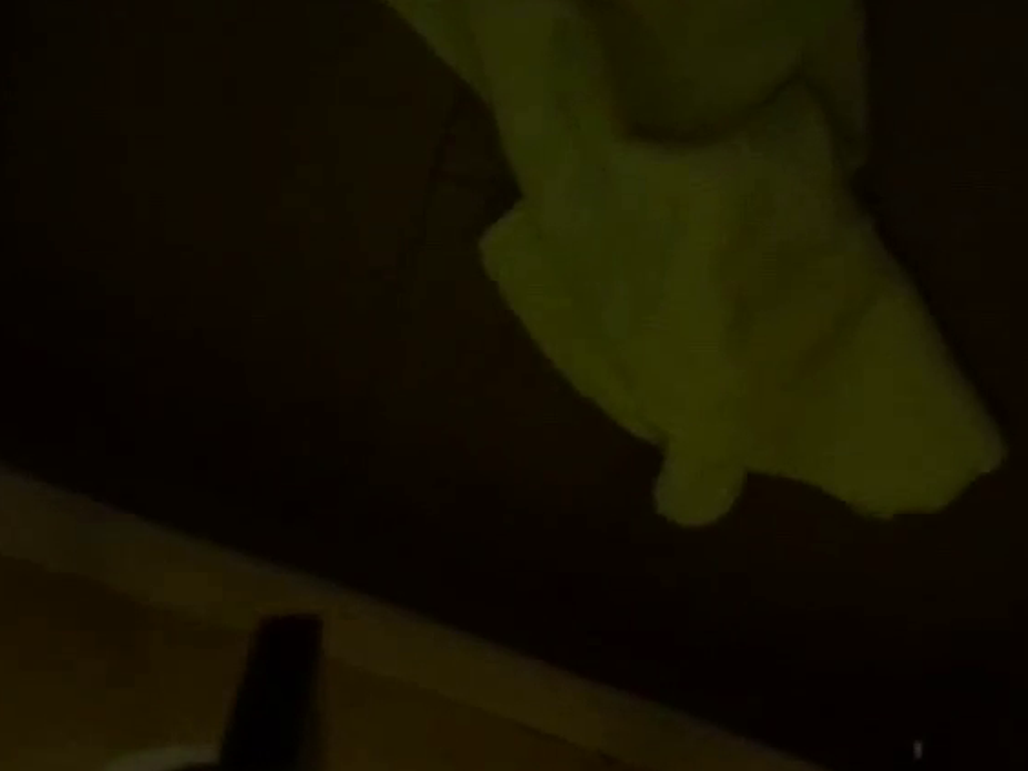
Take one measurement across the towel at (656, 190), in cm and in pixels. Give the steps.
Actual size ≈ 13.9 cm
Edges: (478, 239), (867, 133)
Size in the image = √((867 - 478)² + (239 - 133)²) = 403 px
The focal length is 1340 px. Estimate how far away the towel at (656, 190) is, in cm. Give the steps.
Depth = focal length · actual size / size in the image = 1340 · 13.9 / 403 = 46.2 cm
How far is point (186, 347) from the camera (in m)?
0.557
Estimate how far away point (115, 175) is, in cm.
52.4
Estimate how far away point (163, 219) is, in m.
0.530
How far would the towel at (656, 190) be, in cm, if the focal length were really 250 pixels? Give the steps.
Depth = focal length · actual size / size in the image = 250 · 13.9 / 403 = 8.6 cm
